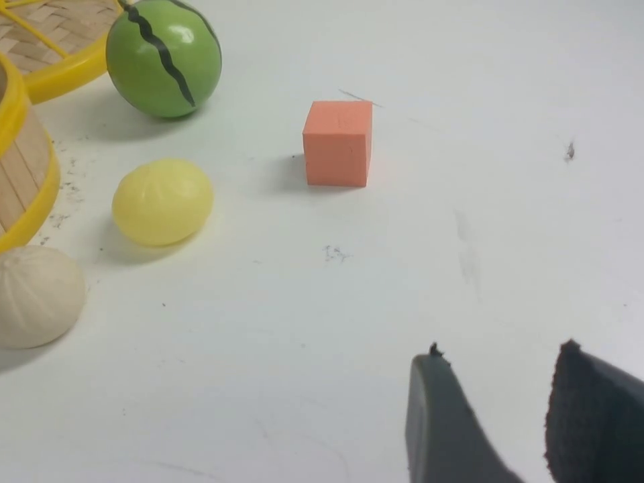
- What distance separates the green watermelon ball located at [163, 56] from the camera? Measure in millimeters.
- 367 millimeters
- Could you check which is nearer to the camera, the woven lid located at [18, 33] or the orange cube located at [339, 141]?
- The orange cube
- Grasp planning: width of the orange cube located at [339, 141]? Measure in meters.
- 0.036 meters
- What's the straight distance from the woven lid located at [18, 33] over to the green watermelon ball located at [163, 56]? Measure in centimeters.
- 18.9 centimeters
